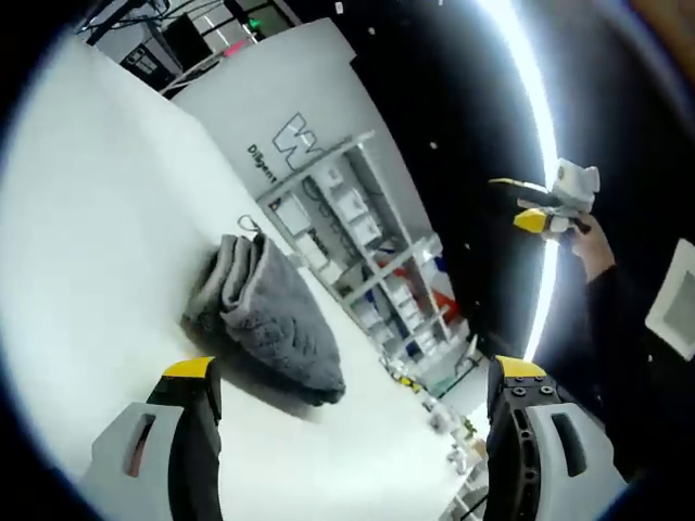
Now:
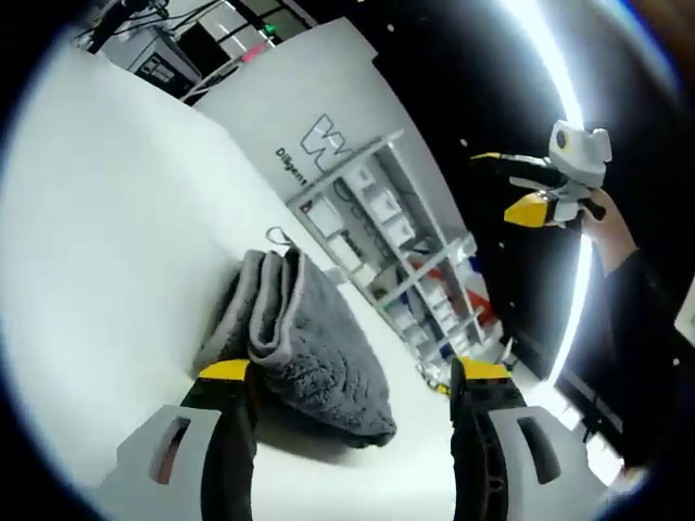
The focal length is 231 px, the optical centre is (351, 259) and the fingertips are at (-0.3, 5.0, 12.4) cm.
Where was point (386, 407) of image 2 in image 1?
[336, 368]
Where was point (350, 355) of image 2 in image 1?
[302, 320]
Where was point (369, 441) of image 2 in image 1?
[322, 397]
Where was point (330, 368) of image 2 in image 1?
[280, 323]
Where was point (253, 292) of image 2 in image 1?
[228, 267]
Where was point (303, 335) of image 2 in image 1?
[262, 299]
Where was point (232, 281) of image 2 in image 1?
[211, 260]
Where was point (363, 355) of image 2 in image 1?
[315, 323]
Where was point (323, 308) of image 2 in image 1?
[282, 282]
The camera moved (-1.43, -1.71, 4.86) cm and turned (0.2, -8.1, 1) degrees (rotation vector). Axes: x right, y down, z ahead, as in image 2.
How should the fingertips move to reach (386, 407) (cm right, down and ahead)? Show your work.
In image 1: (336, 368)
Lens distortion: too large to triangulate
Depth by eye ~ 16.9 cm
Right of the camera ~ 3.0 cm
Down from the camera ~ 12.9 cm
Offset = (right, down, depth) - fingertips = (3.0, 12.9, 16.9) - (-0.3, 5.0, 12.4) = (3.3, 7.9, 4.5) cm
Is that point where the fingertips would close? no
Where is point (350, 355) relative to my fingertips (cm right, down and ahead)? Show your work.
In image 1: (302, 320)
Lens distortion: too large to triangulate
Depth by eye ~ 16.8 cm
Right of the camera ~ -0.1 cm
Down from the camera ~ 7.4 cm
Offset = (right, down, depth) - fingertips = (-0.1, 7.4, 16.8) - (-0.3, 5.0, 12.4) = (0.2, 2.4, 4.4) cm
Is that point where the fingertips would close? no
